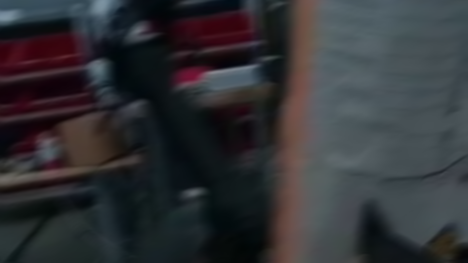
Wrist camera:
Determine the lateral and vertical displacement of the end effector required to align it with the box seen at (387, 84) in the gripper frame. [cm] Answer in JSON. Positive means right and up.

{"right_cm": 2.0, "up_cm": 4.0}

